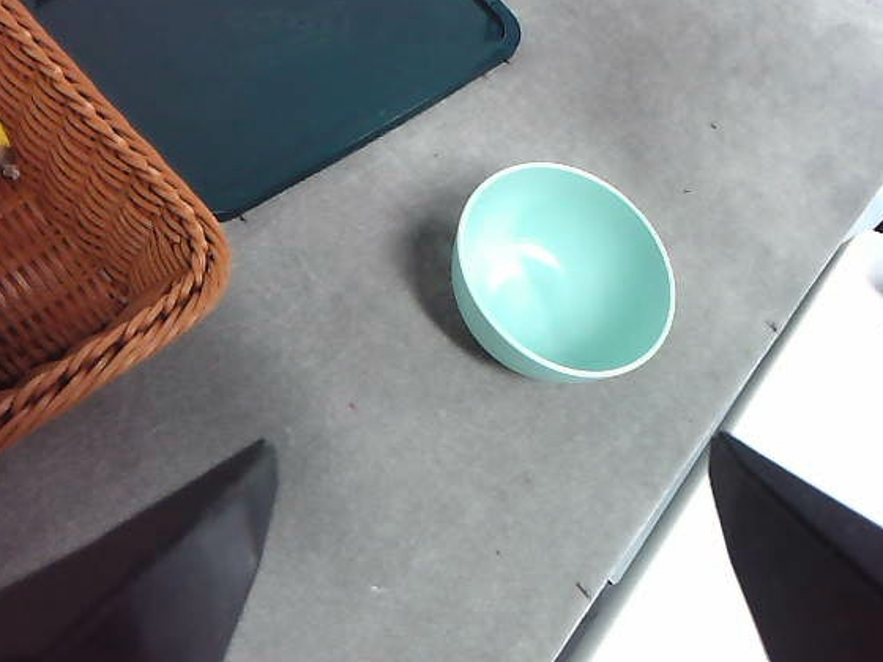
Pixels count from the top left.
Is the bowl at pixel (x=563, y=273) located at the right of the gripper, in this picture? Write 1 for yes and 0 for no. 1
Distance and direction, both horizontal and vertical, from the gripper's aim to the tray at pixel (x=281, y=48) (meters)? left: 0.125 m / up: 0.054 m
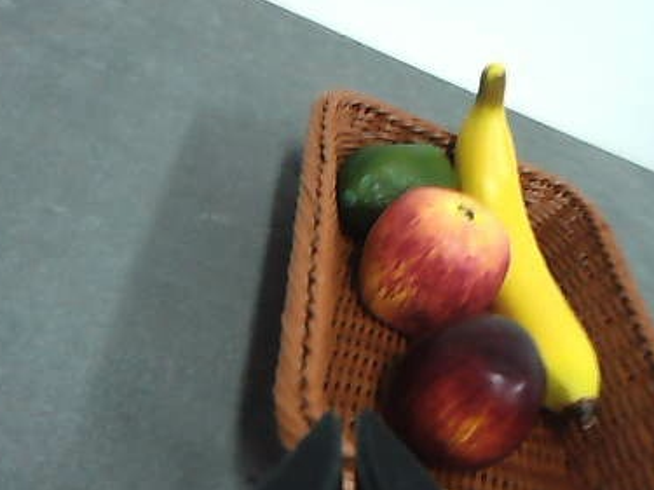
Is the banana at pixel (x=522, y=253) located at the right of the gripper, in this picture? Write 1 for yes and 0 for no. 1
